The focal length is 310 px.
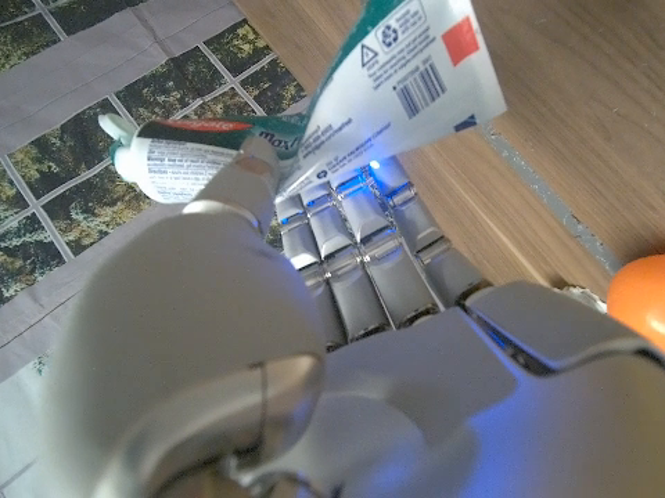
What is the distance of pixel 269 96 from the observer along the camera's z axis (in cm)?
64.7

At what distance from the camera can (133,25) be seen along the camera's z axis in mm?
700

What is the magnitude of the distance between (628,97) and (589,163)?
0.056 metres

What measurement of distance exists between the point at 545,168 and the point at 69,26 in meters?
0.907

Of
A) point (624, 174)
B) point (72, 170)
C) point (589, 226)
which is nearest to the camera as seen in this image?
point (624, 174)

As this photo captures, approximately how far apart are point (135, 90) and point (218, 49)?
17.8cm

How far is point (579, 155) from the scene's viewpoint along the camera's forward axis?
0.813ft

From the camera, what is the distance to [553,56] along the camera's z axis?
227 mm

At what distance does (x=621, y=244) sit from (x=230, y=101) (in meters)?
0.655

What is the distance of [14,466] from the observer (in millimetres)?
455

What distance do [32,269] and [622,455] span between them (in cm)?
71.7

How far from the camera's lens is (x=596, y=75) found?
21.0 centimetres

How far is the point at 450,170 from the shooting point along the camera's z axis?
0.402 m

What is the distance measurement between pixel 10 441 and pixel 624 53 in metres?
0.772

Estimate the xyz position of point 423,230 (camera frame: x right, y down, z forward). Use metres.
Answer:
(0.036, -0.007, 0.120)

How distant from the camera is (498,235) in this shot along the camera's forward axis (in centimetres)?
39.1

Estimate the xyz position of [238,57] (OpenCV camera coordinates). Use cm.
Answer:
(-18.8, -36.5, 67.7)

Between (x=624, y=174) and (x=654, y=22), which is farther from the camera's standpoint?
(x=624, y=174)

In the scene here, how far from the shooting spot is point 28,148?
614 millimetres

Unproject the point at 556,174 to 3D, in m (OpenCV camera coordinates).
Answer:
(0.214, -0.065, 0.276)

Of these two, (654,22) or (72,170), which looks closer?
(654,22)

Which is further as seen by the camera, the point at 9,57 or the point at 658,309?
the point at 9,57

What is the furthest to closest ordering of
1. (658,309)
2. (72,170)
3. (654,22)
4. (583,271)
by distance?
1. (72,170)
2. (583,271)
3. (658,309)
4. (654,22)
